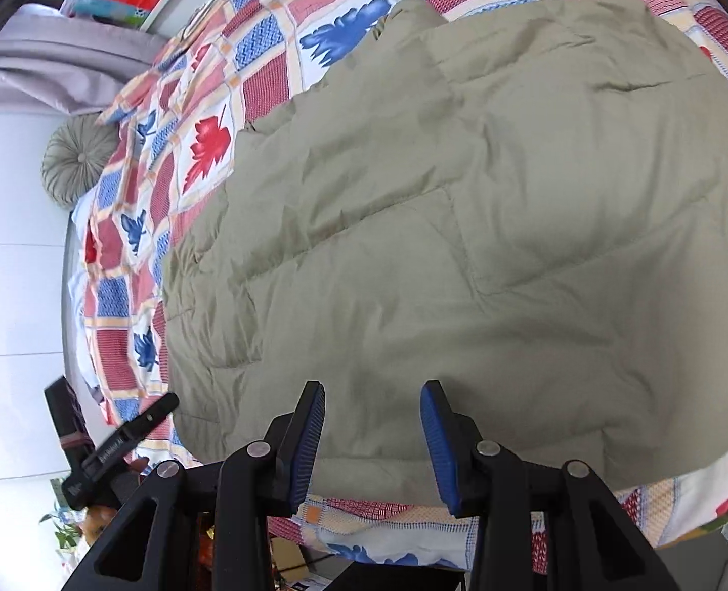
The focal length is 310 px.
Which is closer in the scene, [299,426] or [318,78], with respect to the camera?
[299,426]

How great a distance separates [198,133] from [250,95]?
0.129 meters

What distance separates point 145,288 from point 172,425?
0.929 ft

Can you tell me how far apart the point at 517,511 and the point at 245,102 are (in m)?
0.527

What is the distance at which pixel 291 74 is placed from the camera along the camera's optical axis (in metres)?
0.328

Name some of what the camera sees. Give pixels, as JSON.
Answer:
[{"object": "puffy khaki quilted jacket", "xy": [479, 230]}]

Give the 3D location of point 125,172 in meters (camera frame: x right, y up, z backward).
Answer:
(-0.598, 0.319, -0.566)

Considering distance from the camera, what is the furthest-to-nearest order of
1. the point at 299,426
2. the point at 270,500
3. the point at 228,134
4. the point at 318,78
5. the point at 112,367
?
the point at 112,367 → the point at 228,134 → the point at 318,78 → the point at 299,426 → the point at 270,500

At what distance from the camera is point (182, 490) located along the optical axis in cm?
6.0

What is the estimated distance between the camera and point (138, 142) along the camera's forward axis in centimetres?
58.9

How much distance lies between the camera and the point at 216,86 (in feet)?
1.324

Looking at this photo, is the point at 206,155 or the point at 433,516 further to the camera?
the point at 206,155

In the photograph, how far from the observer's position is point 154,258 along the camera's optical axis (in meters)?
0.494

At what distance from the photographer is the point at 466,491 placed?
6.3 cm

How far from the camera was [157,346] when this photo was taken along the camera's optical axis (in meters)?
0.498

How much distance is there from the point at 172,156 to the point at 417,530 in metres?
0.667

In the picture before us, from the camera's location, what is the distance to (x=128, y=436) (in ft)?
0.653

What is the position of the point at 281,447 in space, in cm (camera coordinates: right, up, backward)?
(-2.4, -4.3, -7.9)
